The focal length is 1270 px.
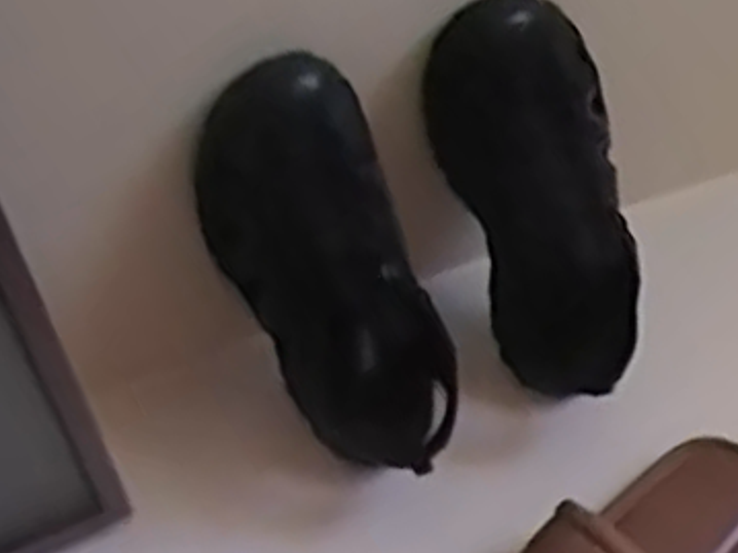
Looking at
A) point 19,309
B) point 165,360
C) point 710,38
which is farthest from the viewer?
point 710,38

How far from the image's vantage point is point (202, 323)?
1.01 metres

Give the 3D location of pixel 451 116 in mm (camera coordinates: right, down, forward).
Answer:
(54, -103, 833)

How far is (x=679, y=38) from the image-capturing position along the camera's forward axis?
134.7cm

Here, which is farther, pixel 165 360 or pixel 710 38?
pixel 710 38

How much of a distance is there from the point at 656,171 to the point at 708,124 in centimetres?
7.7

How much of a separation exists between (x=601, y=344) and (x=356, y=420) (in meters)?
0.18

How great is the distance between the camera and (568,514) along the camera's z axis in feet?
2.67

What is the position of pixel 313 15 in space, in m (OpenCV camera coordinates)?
(-0.043, -0.204, 1.023)

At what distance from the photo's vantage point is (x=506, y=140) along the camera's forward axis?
83.1cm

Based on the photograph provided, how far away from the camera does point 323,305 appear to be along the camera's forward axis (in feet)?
2.72

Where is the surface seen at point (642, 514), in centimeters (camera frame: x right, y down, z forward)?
(19.2, 16.7, 87.5)

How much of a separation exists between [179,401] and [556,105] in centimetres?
42.7

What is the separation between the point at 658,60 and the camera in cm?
136.0

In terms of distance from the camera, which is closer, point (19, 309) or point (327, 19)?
point (19, 309)

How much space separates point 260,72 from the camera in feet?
2.59

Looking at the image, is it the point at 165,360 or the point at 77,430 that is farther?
the point at 165,360

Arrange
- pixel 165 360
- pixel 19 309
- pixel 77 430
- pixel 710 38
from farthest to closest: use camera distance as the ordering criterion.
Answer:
1. pixel 710 38
2. pixel 165 360
3. pixel 77 430
4. pixel 19 309

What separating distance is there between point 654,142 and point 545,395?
0.60 m

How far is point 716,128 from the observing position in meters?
1.46

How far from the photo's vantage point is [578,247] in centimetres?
85.3

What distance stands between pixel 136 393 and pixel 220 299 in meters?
0.13

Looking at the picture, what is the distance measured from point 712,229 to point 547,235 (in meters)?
0.24
